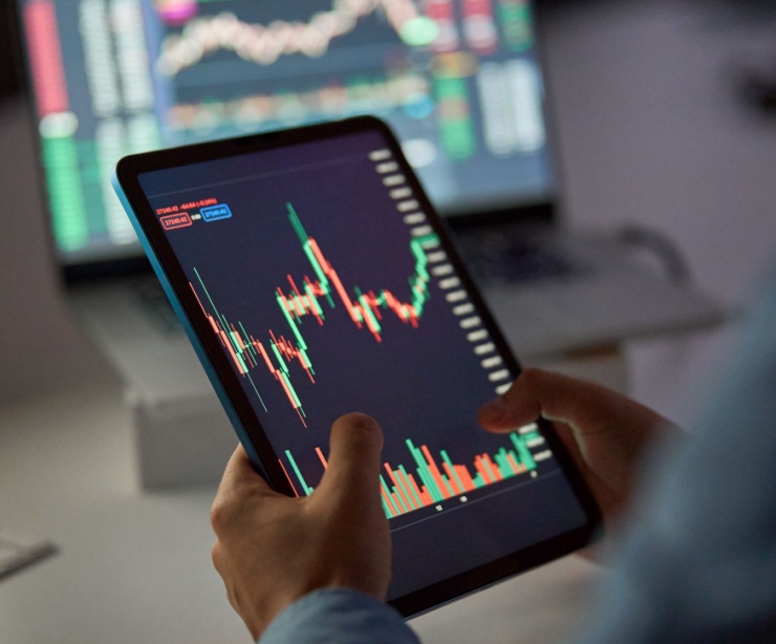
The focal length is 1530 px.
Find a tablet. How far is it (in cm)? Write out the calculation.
Pixel: (353, 335)
Opposite edges: (198, 146), (534, 565)
Apparent size = √((534 − 198)² + (565 − 146)²) = 537 px
Physical size ≈ 26.5 cm
Distance = focal length × physical size / apparent size = 1530 × 26.5 / 537 = 75.5 cm
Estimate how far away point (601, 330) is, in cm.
103.3
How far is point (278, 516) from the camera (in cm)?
65.9
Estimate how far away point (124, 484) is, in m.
0.943
